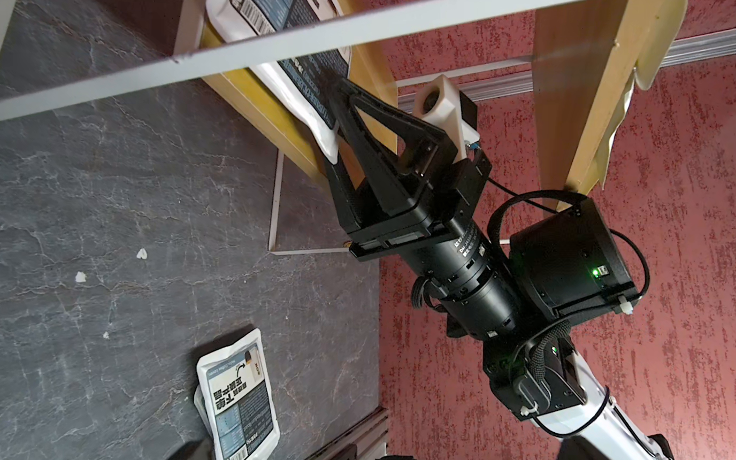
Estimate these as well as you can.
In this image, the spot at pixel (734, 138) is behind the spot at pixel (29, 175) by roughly 47.5 cm.
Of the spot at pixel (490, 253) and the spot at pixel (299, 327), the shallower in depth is the spot at pixel (490, 253).
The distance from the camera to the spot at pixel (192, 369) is 33.6 cm.
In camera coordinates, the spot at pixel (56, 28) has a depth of 26.1 cm.
